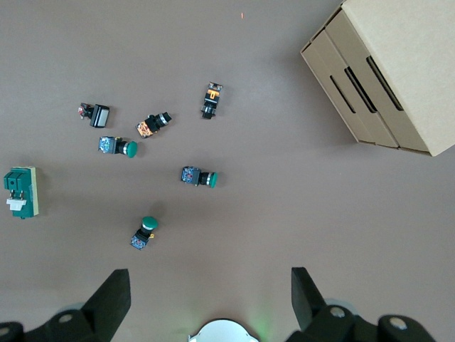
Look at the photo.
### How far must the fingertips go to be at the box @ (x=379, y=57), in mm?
354 mm

